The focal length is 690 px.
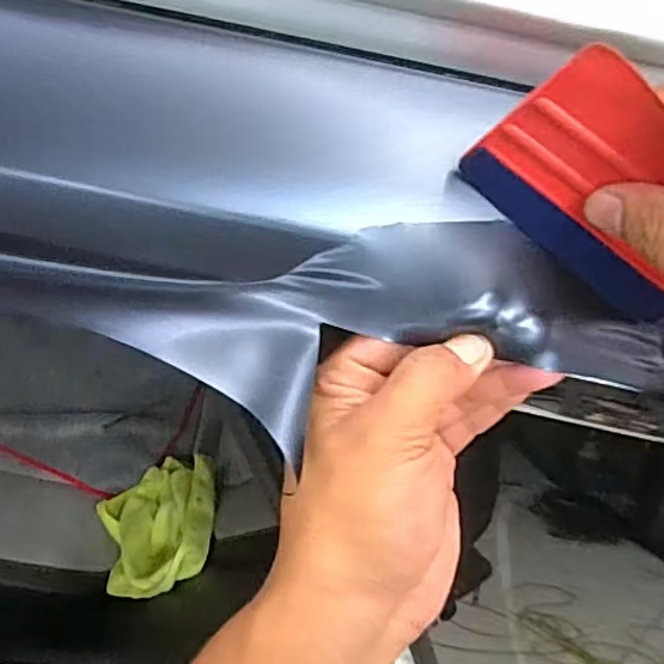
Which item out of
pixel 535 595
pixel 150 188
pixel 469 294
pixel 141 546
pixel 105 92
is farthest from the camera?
pixel 535 595

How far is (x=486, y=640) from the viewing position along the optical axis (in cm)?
186.8

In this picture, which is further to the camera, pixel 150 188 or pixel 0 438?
pixel 0 438

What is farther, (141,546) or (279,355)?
(141,546)

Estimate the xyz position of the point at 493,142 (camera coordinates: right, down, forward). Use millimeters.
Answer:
(57, -69, 254)

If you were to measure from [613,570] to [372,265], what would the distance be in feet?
6.907

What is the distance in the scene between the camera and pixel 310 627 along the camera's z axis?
0.236 meters

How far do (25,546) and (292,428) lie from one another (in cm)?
101.3

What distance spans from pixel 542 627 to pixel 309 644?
179.0cm

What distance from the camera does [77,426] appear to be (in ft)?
3.734

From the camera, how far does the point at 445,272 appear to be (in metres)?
0.270

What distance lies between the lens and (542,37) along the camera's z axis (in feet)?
0.926

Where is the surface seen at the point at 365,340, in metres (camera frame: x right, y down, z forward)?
(0.012, 0.003, 0.268)

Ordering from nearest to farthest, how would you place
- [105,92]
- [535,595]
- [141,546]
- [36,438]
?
[105,92] < [141,546] < [36,438] < [535,595]

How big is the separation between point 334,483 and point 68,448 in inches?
39.59

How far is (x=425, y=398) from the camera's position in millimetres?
244

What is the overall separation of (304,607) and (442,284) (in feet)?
0.414

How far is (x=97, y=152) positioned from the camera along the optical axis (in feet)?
1.584

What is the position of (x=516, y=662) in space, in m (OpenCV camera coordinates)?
(0.449, 0.824, 1.839)

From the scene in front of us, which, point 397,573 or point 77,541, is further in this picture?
point 77,541

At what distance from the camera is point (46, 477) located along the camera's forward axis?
110.3 cm

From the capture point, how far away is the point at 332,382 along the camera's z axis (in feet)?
0.863
